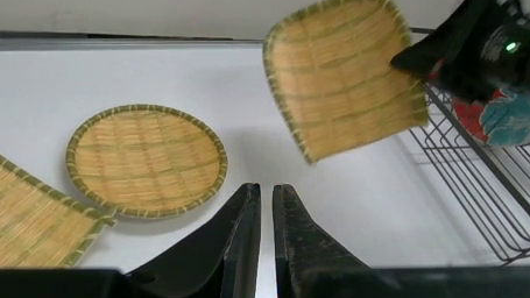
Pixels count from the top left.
Would a small pan to the right move the round plate at pixel x=146, y=161 closer to the edge of the picture?
yes

Suppose the round plate at pixel x=146, y=161 gets flicked horizontally so it leaves the picture as soon as possible. Does it go left or right?
left

